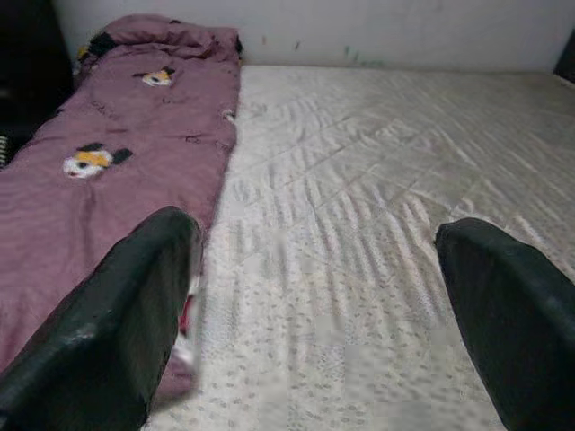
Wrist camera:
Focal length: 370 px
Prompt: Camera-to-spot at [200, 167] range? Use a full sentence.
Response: From where the picture was taken, the spot at [200, 167] is about 28.6 inches away.

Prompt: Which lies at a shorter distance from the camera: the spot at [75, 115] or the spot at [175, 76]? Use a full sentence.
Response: Comparing the spot at [75, 115] with the spot at [175, 76], the nearer to the camera is the spot at [75, 115].

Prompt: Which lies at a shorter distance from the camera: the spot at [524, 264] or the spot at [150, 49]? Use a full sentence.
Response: Comparing the spot at [524, 264] with the spot at [150, 49], the nearer to the camera is the spot at [524, 264].

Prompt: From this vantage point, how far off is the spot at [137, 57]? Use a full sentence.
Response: The spot at [137, 57] has a depth from the camera of 45.3 inches.

